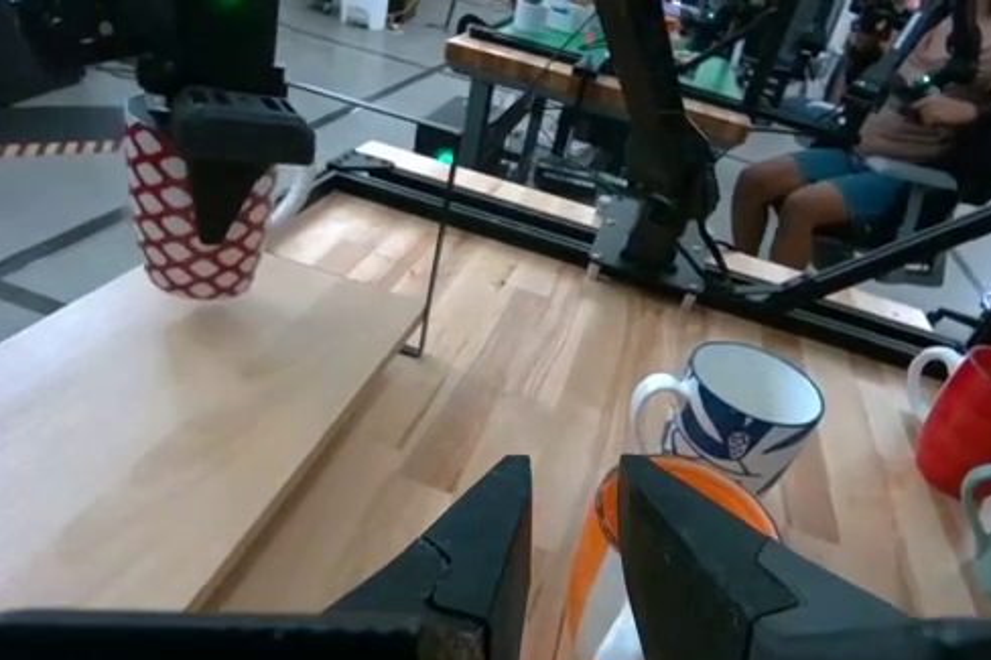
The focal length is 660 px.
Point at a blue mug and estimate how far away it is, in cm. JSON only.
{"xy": [723, 425], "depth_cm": 38.3}
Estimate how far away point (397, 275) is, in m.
0.622
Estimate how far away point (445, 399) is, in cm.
49.3
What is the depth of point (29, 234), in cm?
196.6
